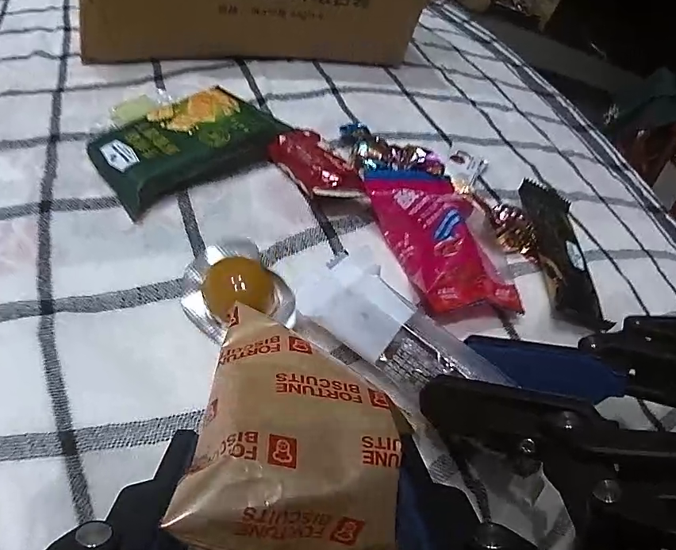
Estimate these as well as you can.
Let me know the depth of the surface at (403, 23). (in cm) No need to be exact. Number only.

33

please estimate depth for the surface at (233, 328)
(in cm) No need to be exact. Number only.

13

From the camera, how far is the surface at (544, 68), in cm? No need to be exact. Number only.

253

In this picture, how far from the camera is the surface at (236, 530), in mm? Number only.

78

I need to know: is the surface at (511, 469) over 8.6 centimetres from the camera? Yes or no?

Yes.

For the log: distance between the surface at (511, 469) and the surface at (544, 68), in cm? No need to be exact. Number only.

295

